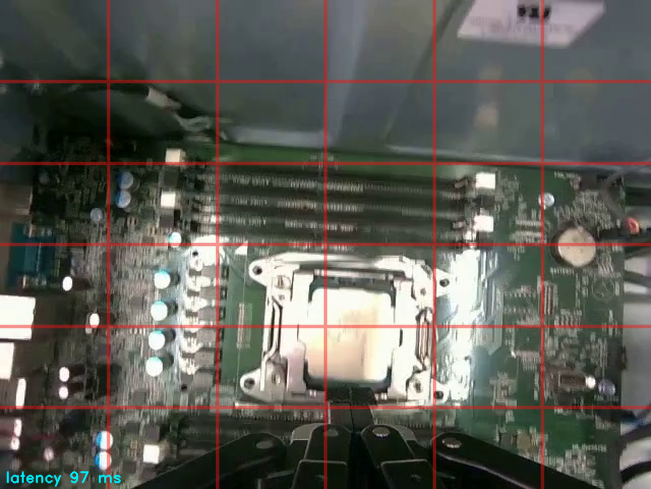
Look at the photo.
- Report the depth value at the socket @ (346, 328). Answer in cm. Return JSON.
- {"answer_cm": 19.7}
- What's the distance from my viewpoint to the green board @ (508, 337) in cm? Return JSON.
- {"answer_cm": 20.8}
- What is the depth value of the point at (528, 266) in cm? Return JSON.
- {"answer_cm": 21.0}
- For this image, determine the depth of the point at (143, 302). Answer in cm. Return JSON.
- {"answer_cm": 20.1}
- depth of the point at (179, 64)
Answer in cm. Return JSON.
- {"answer_cm": 14.1}
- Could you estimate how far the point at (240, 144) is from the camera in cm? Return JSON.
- {"answer_cm": 20.8}
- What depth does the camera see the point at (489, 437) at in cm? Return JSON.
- {"answer_cm": 20.4}
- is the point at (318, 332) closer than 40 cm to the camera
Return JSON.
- {"answer": true}
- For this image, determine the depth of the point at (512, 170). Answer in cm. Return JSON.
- {"answer_cm": 21.3}
